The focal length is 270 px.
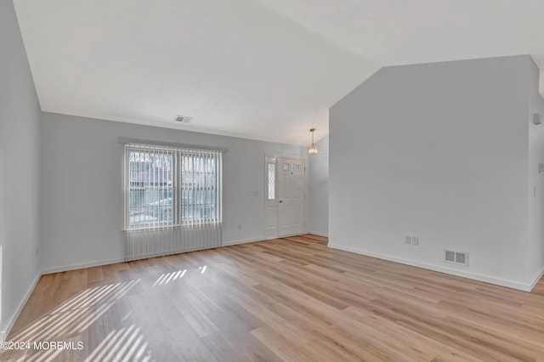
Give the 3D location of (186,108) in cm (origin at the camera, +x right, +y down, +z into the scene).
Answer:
(-150, -127, 476)

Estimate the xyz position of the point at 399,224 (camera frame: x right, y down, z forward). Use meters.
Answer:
(2.20, 0.75, 4.68)

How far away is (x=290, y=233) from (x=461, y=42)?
5241mm

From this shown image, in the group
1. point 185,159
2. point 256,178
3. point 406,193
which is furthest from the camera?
point 256,178

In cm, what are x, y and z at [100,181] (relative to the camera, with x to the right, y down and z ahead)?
(-287, 1, 456)

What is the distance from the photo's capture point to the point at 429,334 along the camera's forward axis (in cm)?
240

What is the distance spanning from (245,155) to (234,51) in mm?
2928

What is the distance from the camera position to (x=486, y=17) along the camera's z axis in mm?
2859

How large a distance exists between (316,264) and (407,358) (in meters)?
2.51

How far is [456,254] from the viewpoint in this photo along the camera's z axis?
13.3 feet

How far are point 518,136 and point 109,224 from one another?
20.4 feet

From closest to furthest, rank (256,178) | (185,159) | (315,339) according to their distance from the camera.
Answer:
(315,339), (185,159), (256,178)

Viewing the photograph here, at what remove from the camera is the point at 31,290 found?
3.38 m

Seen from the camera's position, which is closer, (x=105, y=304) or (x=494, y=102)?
(x=105, y=304)

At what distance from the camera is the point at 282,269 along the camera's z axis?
168 inches

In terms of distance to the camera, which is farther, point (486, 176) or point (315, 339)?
point (486, 176)

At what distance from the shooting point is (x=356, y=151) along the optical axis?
17.5ft

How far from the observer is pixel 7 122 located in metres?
2.45

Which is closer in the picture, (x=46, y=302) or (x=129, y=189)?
(x=46, y=302)

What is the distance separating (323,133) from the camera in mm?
7023

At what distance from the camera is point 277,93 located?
4805 mm

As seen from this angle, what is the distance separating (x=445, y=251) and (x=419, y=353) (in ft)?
8.32

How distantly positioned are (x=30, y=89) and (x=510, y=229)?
6.42 m
